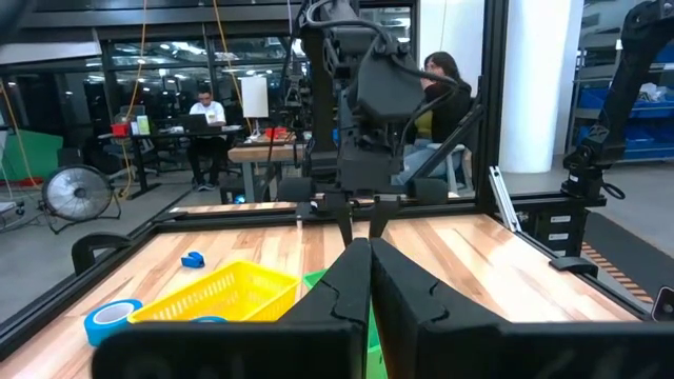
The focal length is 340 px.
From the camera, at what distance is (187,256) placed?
0.614 metres

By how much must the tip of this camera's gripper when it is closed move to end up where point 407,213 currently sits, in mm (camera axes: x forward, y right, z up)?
(648, 140, -26)

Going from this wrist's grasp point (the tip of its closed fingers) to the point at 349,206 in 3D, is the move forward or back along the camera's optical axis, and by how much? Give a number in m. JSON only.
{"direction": "forward", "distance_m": 0.269}

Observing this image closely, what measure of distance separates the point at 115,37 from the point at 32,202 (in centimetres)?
203.7

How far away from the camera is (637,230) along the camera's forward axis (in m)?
2.497

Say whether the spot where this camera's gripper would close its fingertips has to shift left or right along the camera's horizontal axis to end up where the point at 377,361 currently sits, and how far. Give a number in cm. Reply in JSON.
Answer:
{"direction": "right", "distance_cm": 2.3}

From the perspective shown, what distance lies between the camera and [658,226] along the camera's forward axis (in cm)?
252.0

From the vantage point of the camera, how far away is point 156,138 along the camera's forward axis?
3460 millimetres

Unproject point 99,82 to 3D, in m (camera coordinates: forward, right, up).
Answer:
(3.949, -2.806, 1.292)

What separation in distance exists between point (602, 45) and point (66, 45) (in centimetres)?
590.4

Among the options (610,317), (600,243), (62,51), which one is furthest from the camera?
(62,51)

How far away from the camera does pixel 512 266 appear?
1.724 feet

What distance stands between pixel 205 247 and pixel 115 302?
8.61 inches

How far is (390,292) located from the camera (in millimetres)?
78

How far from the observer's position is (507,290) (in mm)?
465

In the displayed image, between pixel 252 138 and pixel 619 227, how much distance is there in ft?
9.066

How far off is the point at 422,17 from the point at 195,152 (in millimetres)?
3017

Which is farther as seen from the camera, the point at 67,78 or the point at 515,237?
the point at 67,78

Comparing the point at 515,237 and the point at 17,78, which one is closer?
the point at 515,237

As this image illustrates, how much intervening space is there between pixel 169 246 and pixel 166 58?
13.324 feet

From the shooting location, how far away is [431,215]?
76.1 cm

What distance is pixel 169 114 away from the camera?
4043mm

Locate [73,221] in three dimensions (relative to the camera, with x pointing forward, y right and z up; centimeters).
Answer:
(318.6, -251.3, -27.1)

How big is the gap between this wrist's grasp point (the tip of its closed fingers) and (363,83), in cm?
23.7

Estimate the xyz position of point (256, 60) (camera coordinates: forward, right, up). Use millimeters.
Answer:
(4017, -980, 1565)

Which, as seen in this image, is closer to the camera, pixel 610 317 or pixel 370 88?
pixel 370 88

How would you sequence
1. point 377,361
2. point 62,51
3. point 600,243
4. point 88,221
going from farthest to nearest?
point 62,51
point 88,221
point 600,243
point 377,361
